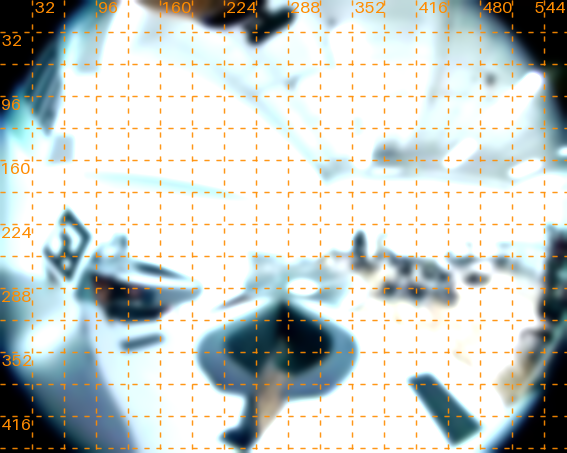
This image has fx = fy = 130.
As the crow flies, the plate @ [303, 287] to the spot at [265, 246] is 1.3 m.
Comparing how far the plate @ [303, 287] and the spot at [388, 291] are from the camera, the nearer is the plate @ [303, 287].
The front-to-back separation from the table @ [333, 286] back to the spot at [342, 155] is 3.0 m.
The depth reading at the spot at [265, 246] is 1.9 m.
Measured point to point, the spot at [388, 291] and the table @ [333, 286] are 1.7 m apart.
